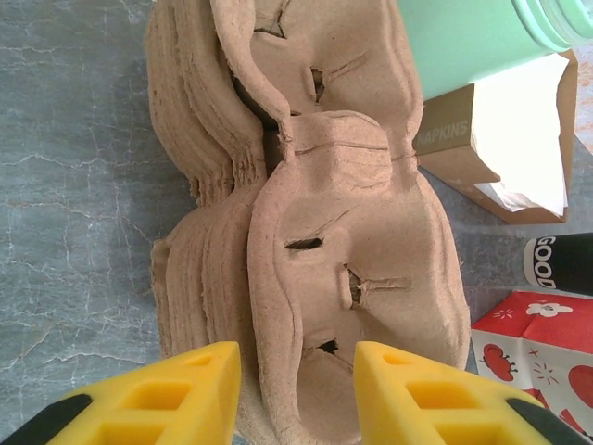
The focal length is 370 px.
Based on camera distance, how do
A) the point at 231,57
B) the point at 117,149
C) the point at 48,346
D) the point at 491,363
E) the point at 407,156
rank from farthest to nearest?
the point at 491,363
the point at 117,149
the point at 48,346
the point at 407,156
the point at 231,57

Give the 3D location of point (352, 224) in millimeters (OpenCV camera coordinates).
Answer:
(28, 1, 167)

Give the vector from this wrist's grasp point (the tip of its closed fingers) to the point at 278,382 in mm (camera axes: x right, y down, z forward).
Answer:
(-5, 10, 8)

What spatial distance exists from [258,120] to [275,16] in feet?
0.256

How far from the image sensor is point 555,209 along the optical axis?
1.282 feet

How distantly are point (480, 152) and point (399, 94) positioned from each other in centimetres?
17.1

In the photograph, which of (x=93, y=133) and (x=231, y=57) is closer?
(x=231, y=57)

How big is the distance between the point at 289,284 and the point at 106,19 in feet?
0.604

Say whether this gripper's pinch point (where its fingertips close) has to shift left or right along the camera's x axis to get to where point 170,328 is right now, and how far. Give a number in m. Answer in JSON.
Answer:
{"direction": "left", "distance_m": 0.054}

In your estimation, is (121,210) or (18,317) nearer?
(18,317)

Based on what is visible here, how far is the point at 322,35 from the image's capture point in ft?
0.602

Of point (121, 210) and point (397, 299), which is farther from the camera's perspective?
point (121, 210)

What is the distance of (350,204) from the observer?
5.69 inches

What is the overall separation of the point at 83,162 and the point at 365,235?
0.148 metres

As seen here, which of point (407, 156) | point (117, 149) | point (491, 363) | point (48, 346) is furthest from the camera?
point (491, 363)

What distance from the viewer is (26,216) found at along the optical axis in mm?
172

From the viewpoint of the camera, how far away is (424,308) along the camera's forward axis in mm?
158

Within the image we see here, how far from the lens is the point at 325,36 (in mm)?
184

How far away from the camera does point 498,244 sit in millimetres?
426

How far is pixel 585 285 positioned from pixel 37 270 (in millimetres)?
512

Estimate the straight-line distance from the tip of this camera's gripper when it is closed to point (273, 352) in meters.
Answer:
0.010

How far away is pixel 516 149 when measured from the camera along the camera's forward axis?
36.7 cm

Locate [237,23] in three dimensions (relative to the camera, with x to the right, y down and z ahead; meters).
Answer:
(-0.018, -0.066, 0.119)

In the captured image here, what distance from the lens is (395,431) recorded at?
2.36 inches

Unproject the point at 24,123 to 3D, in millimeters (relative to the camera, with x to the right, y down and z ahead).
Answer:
(-128, -48, 173)

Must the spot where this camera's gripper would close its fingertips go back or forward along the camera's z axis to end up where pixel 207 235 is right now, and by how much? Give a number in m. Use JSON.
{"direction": "forward", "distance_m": 0.039}

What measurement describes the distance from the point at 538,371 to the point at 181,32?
393 millimetres
